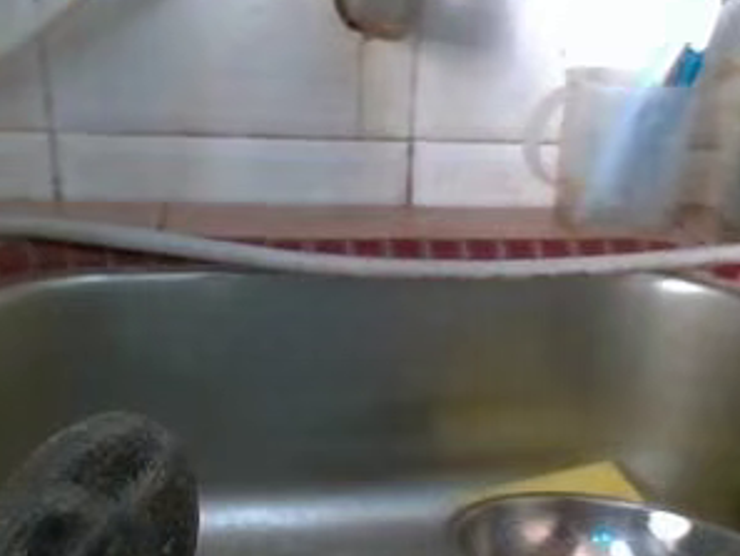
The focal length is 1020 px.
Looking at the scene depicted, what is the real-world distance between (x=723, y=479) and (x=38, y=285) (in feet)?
1.15

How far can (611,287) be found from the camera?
509 millimetres

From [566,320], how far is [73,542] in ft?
1.50

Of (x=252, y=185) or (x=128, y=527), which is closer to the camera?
(x=128, y=527)

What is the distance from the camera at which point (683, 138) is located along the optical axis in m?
0.52

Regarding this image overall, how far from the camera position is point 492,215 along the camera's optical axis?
567 mm

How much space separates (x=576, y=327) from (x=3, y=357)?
0.28 meters

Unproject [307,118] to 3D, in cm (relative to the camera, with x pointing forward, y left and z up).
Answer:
(55.8, 3.3, 8.4)

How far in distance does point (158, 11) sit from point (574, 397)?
291 mm

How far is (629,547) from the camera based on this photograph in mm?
418

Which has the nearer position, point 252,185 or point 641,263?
point 641,263

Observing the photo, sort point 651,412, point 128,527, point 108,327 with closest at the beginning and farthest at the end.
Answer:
point 128,527 < point 108,327 < point 651,412

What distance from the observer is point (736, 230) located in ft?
1.69

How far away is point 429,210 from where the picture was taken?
1.860ft

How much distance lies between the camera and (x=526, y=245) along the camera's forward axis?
0.52 m

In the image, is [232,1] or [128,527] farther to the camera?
[232,1]

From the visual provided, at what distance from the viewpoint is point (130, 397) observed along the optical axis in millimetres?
492

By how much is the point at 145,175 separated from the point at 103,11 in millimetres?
84

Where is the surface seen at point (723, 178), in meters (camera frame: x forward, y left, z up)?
(0.517, -0.182, 0.051)

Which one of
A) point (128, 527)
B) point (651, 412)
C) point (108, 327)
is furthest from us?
point (651, 412)

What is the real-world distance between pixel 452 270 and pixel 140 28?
201 mm

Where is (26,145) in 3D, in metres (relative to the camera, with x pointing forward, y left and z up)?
(0.542, 0.177, 0.067)

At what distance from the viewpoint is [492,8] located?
55.4cm
